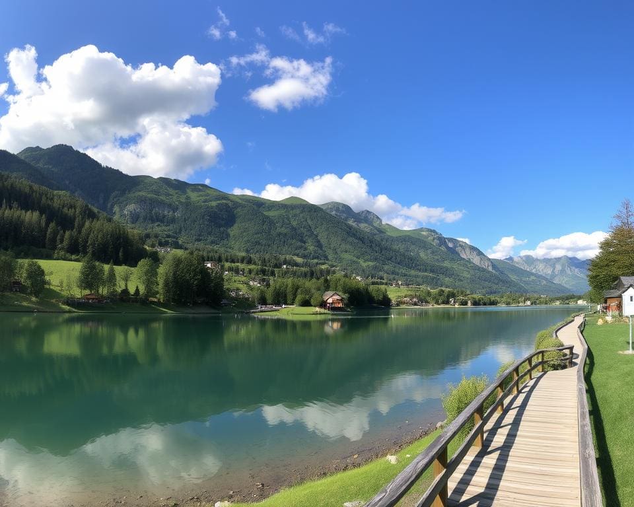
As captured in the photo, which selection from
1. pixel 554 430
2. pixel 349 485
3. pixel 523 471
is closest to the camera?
pixel 523 471

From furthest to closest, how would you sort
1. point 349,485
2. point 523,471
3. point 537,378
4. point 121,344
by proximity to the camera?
point 121,344
point 537,378
point 349,485
point 523,471

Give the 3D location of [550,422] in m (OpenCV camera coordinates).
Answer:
(6.98, 5.04, 11.47)

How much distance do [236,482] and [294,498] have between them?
12.2ft

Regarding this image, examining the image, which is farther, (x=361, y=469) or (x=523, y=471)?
(x=361, y=469)

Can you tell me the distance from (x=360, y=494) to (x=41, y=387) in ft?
95.3

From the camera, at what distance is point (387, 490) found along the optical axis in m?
4.68

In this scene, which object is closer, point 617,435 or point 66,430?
point 617,435

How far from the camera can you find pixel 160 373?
36.0m

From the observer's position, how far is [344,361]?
147 ft

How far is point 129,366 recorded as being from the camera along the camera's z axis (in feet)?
127

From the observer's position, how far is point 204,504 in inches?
519

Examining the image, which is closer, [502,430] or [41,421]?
[502,430]

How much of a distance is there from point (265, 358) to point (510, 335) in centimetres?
5019

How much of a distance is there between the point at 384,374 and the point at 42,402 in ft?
90.3

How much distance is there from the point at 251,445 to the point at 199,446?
8.29 ft

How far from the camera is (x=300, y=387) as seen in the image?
32.0 metres

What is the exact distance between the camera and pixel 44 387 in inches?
1175

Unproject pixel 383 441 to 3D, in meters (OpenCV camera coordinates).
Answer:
(3.35, 9.53, 19.39)

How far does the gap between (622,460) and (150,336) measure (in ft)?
214

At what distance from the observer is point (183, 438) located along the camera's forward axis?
19.9 m

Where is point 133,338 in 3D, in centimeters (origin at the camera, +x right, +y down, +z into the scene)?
(-2843, 1327, 5953)

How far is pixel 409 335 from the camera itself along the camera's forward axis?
73.7m
